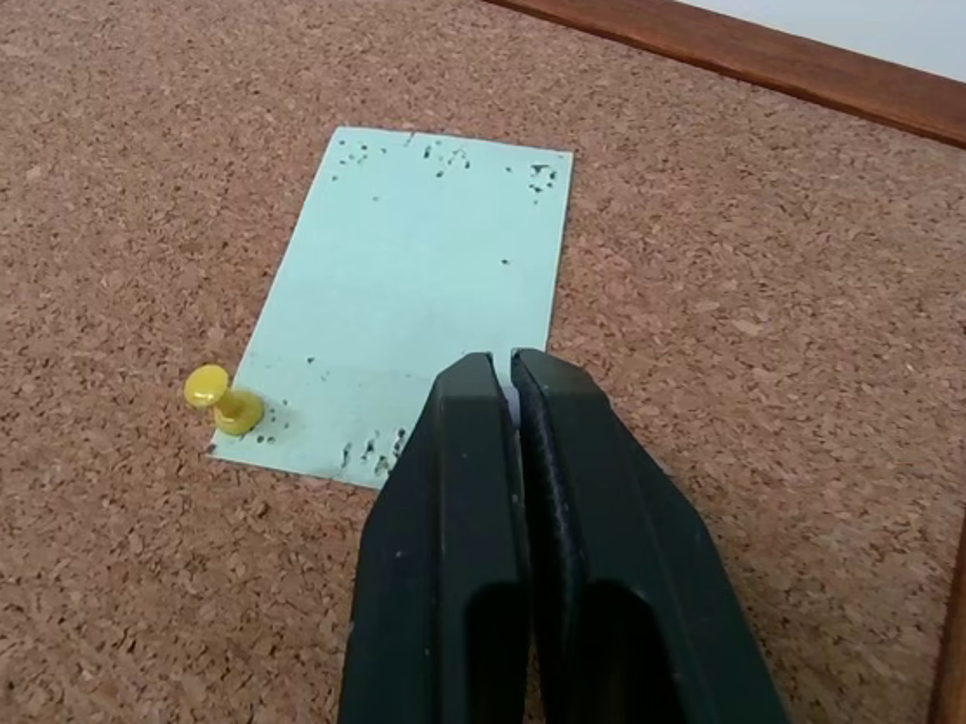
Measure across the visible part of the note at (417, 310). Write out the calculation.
Actual size ≈ 5.1 cm
Edge pixels: (273, 282), (548, 336)
Apparent size = √((548 − 273)² + (336 − 282)²) = 280 px
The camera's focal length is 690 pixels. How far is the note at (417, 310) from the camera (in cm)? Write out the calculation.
Distance = focal length × actual size ÷ apparent size = 690 × 5.1 ÷ 280 = 12.6 cm
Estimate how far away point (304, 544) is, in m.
0.101
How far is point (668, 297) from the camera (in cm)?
12.3
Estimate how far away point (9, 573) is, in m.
0.100
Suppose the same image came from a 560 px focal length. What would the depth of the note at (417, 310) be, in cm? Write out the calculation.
Distance = focal length × actual size ÷ apparent size = 560 × 5.1 ÷ 280 = 10.2 cm
